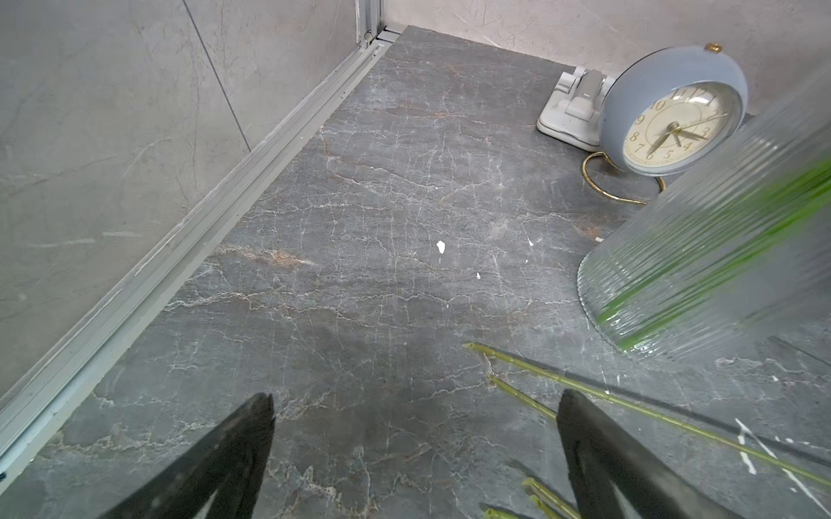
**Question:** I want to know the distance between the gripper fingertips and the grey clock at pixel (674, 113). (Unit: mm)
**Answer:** 270mm

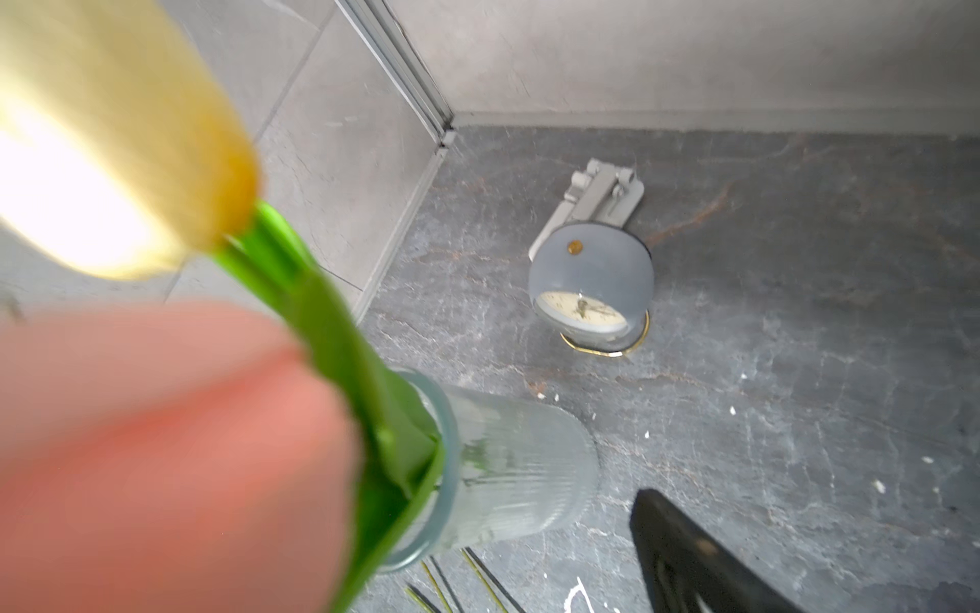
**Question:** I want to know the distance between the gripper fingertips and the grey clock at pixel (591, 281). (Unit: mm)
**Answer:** 157mm

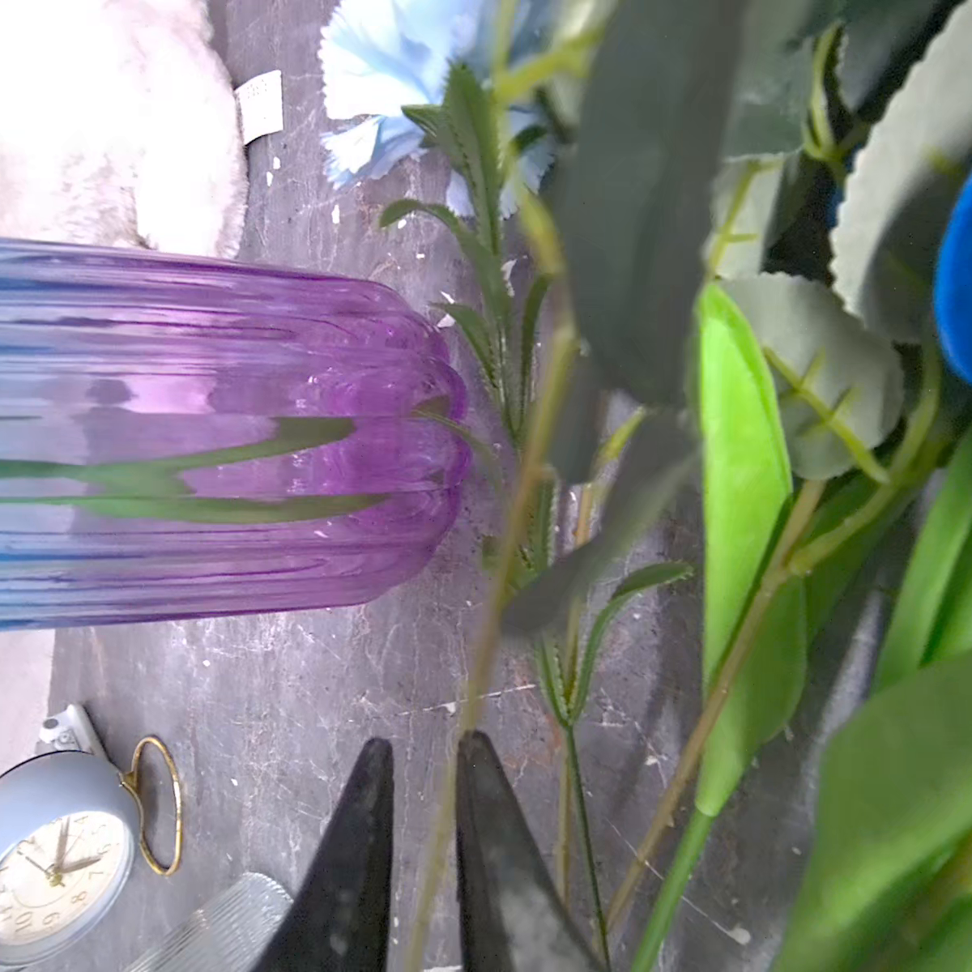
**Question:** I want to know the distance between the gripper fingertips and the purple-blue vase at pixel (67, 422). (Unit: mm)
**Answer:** 93mm

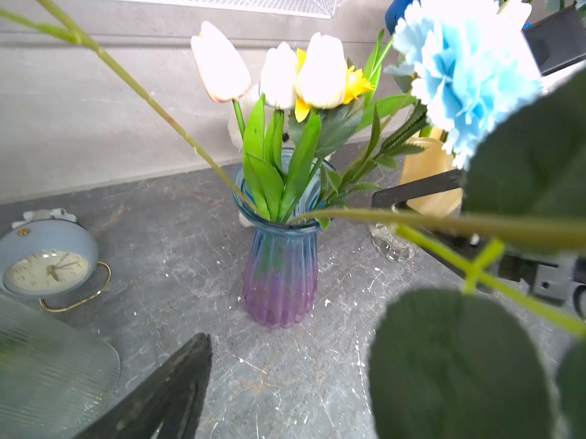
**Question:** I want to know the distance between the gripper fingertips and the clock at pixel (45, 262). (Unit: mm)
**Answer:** 374mm

